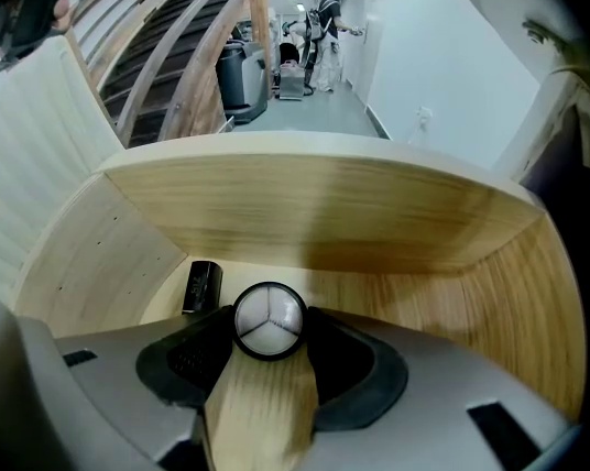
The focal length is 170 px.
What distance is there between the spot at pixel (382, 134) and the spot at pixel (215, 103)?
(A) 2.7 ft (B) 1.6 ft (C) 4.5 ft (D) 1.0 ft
C
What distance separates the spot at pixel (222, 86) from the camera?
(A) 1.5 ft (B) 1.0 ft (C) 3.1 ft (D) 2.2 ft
C
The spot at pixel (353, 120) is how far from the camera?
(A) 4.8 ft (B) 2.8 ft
A
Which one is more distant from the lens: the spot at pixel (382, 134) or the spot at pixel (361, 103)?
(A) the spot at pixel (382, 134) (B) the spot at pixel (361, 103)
B
